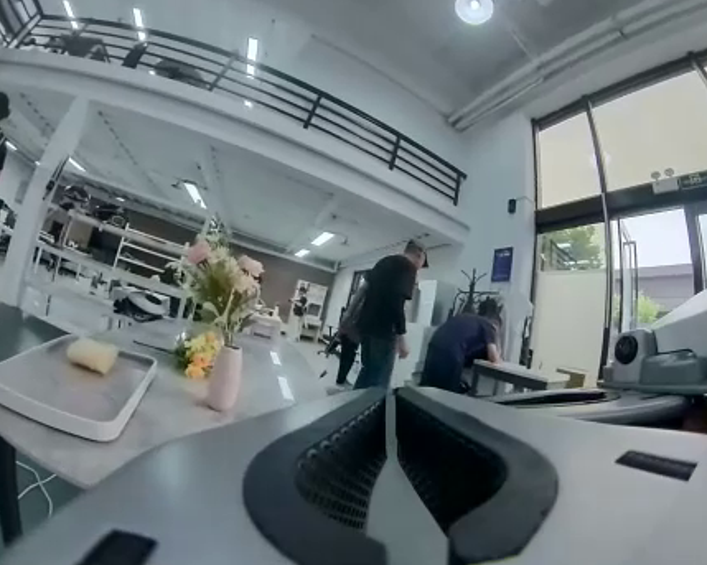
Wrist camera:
The scene depth at point (610, 188) is 1.81 m.
Of point (378, 178) and point (272, 397), the more remote from the camera is point (378, 178).
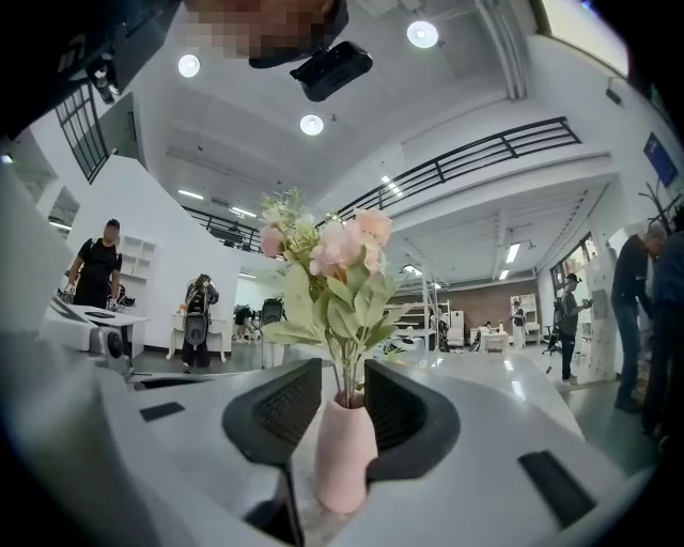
The scene depth at point (249, 241) is 4.92 m.
Of point (313, 143) and point (398, 190), the more remote from the camera is point (313, 143).
